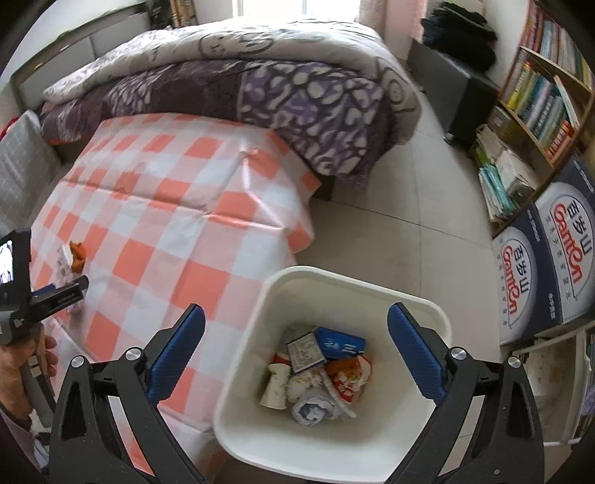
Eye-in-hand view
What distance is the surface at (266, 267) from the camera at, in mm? 255 mm
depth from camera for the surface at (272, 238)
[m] 0.271 m
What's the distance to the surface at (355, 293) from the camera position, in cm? 24.9 cm
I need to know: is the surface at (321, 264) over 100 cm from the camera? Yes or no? no
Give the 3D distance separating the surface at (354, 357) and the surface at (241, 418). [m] 0.248 m
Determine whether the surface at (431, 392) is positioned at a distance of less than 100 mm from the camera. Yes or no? yes
